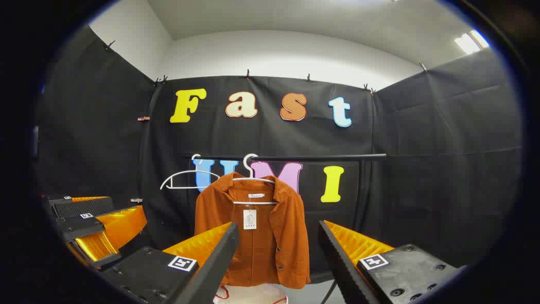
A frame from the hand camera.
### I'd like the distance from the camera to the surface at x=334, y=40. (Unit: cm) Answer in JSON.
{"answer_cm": 168.4}

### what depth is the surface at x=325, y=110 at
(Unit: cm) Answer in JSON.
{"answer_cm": 119.0}

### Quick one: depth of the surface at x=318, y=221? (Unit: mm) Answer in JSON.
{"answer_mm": 1030}

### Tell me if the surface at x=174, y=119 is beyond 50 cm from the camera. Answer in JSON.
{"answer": true}

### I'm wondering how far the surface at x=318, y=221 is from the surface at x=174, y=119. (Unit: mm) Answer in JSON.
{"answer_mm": 1337}

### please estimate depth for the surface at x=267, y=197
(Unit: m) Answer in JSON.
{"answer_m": 0.583}

